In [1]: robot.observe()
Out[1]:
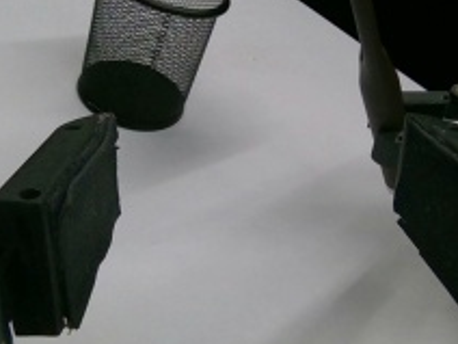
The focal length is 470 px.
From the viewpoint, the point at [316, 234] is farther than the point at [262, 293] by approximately 5cm.
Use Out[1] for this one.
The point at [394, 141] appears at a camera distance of 23cm.
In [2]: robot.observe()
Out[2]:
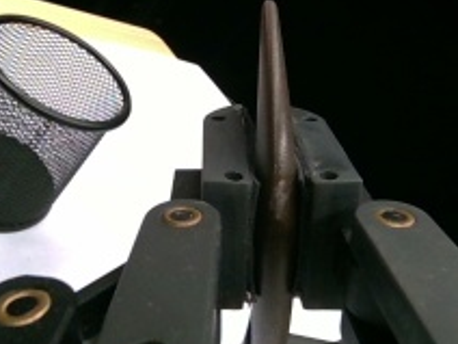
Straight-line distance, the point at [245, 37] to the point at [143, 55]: 87cm.
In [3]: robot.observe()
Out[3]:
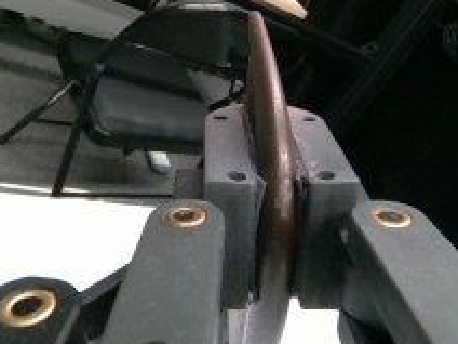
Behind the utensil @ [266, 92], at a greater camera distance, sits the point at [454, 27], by 116cm.
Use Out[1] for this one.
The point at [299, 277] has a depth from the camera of 29cm.
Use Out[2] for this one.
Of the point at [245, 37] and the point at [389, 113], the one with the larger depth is the point at [245, 37].
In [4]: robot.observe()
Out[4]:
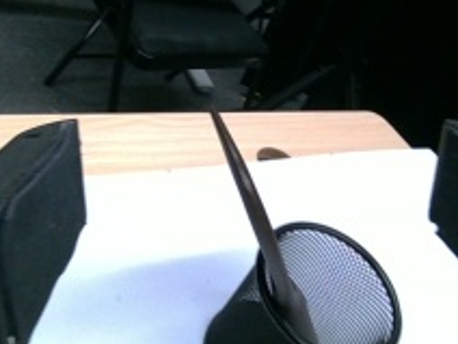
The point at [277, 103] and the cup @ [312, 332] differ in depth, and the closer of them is the cup @ [312, 332].
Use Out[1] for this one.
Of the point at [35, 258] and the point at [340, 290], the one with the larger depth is the point at [340, 290].
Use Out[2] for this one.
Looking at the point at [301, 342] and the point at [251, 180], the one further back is the point at [301, 342].
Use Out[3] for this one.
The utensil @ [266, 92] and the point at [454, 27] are 136cm apart.
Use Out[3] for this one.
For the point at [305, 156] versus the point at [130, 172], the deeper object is the point at [130, 172].
